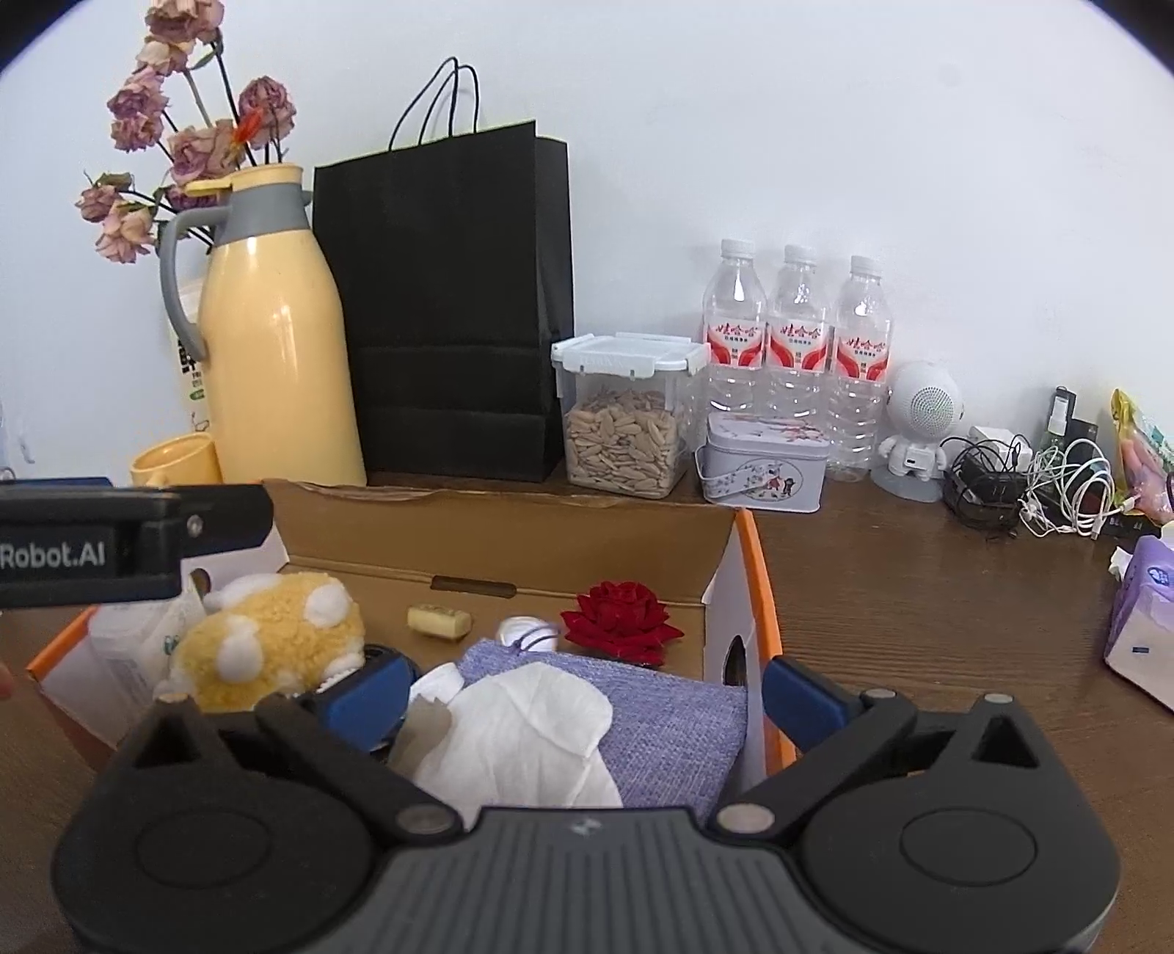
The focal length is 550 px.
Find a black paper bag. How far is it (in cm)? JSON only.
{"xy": [446, 240], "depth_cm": 42.5}
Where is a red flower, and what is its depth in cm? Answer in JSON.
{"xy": [621, 621], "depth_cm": 27.4}
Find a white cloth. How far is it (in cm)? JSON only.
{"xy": [527, 730], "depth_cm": 17.5}
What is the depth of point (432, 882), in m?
0.045
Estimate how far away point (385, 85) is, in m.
0.441
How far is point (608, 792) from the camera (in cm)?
14.1
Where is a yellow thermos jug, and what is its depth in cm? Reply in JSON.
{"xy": [266, 343], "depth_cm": 35.9}
